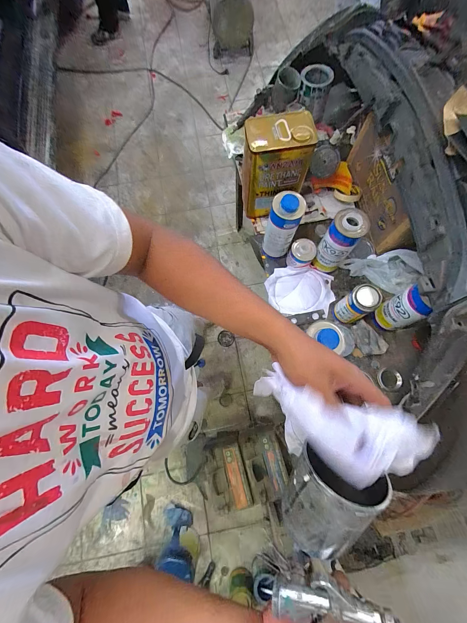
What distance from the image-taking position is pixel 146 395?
323mm

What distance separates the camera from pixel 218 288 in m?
0.296

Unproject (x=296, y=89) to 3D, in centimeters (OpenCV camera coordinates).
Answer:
(22.0, -76.8, 86.8)

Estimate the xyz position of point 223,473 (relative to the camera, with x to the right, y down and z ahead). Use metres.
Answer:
(-0.044, 0.701, 1.049)

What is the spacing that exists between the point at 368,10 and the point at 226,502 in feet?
6.074

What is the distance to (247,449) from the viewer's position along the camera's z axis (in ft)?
3.516

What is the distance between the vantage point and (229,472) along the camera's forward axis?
1.049m

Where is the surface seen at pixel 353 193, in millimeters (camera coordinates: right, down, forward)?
(407, -398, 840)

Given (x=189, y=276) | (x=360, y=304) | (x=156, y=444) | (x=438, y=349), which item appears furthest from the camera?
(x=360, y=304)

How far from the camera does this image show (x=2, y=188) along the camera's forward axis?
17.5 centimetres

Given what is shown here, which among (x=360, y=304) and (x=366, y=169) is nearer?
(x=360, y=304)

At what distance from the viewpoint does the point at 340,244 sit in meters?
0.628

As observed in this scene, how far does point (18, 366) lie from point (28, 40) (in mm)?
2542

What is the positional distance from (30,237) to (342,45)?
115.2 centimetres

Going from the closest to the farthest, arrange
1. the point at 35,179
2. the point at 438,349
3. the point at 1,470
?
the point at 1,470, the point at 35,179, the point at 438,349

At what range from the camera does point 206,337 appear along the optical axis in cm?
144.2

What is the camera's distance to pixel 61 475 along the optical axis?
8.50 inches

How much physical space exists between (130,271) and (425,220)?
622 mm

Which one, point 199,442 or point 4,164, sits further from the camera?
point 199,442

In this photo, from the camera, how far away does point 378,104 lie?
668 millimetres

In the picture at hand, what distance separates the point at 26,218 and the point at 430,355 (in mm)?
683

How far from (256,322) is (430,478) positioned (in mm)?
661

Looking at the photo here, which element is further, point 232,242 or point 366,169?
point 232,242
